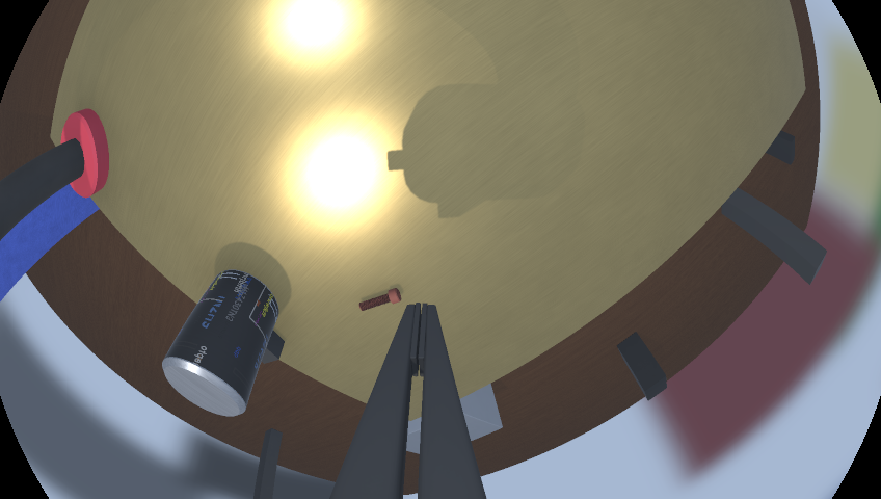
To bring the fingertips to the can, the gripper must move 143 mm left, 31 mm down and 13 mm back.
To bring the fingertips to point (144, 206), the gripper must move 267 mm left, 53 mm up and 52 mm forward.
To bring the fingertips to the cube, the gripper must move 159 mm left, 108 mm down and 48 mm forward.
